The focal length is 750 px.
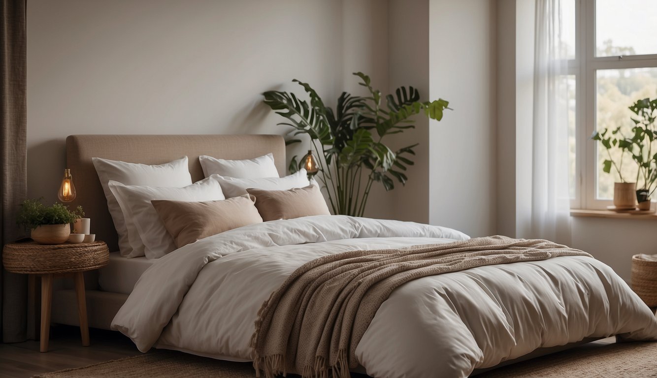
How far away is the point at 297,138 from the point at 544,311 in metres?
3.03

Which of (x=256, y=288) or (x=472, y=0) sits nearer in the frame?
(x=256, y=288)

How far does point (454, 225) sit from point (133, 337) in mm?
3642

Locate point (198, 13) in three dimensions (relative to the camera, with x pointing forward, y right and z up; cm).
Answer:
(518, -90, 121)

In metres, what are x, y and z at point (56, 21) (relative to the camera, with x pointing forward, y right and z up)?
(4.30, -1.55, 0.95)

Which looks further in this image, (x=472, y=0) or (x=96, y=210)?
(x=472, y=0)

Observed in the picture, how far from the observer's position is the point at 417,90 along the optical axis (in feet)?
20.7

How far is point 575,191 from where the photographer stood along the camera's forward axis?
6.79 m

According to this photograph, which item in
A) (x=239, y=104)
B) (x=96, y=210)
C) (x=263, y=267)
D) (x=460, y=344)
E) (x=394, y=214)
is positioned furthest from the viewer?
(x=394, y=214)

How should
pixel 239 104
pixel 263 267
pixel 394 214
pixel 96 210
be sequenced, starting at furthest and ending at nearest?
pixel 394 214 → pixel 239 104 → pixel 96 210 → pixel 263 267

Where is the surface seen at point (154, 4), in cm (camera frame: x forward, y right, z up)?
(489, -113, 120)

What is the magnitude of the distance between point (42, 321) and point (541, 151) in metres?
4.48

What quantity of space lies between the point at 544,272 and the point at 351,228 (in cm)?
117

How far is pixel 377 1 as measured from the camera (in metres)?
6.55

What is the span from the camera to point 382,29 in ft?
21.6

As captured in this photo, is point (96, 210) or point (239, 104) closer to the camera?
point (96, 210)

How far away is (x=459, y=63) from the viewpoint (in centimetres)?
652

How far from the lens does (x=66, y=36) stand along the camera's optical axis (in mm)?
4367

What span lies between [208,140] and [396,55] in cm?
219

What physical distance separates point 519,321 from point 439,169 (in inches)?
128

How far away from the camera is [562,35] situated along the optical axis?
6.62m

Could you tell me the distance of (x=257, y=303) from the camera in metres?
3.21

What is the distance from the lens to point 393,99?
618 cm
